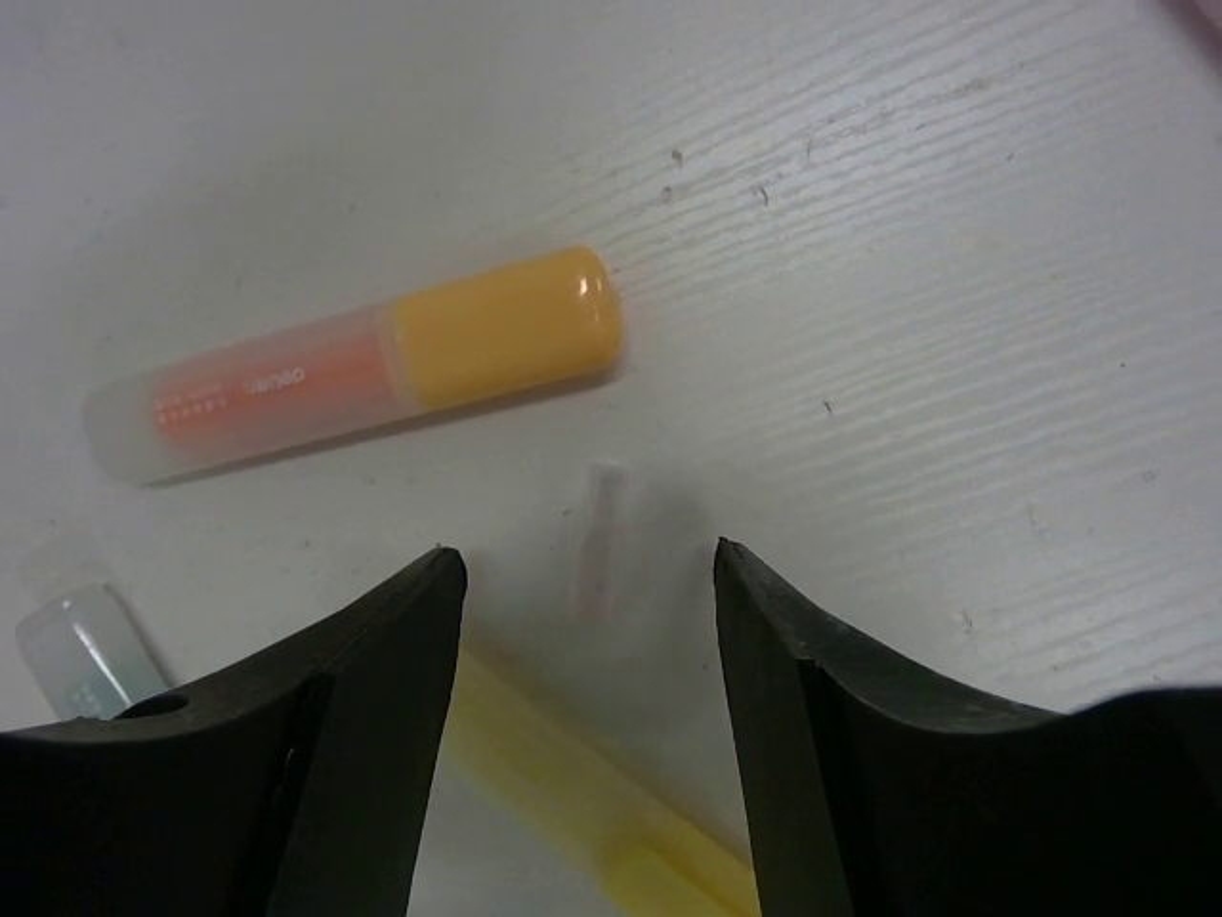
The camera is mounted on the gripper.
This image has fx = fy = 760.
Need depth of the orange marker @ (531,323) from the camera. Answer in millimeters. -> approximately 141 mm
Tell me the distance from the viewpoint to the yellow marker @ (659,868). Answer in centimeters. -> approximately 15.4 cm
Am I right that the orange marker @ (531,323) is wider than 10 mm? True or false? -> true
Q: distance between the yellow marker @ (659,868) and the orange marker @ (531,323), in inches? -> approximately 4.4 in
